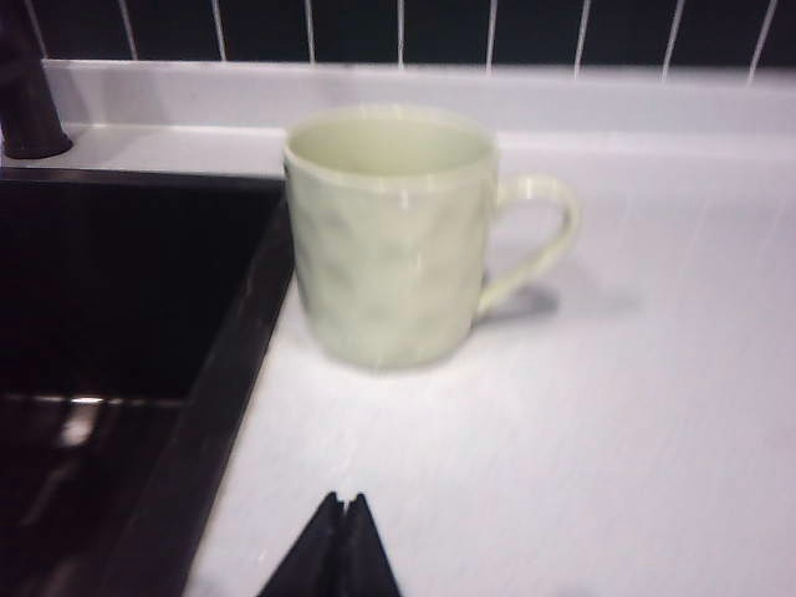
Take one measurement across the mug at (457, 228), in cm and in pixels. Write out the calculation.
True span ≈ 12.3 cm
Edges: (293, 246), (579, 216)
Span in pixels = √((579 - 293)² + (246 - 216)²) = 288 px
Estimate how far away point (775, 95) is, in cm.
49.8
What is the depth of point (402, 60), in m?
0.498
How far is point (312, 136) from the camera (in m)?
0.252
